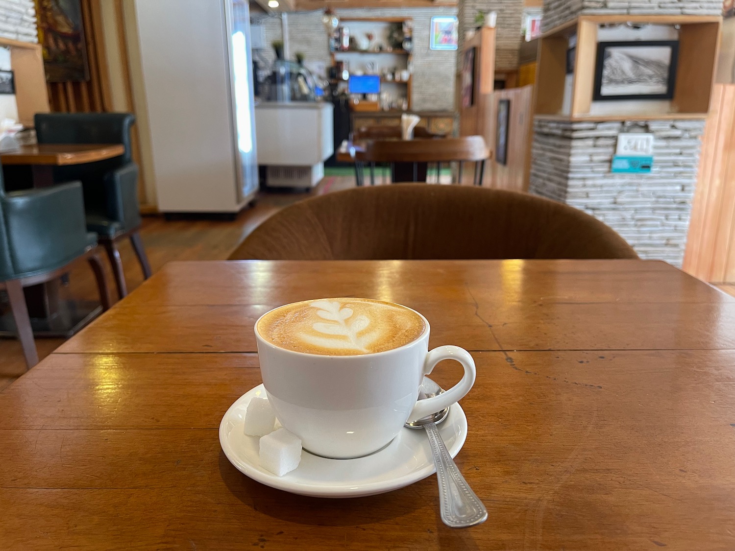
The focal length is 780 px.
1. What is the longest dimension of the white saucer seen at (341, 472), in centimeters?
13.1 cm
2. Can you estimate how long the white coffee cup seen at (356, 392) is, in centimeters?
11.6 cm
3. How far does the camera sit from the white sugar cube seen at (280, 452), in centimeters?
43.9 cm
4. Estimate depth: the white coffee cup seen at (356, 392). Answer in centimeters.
43.8 cm
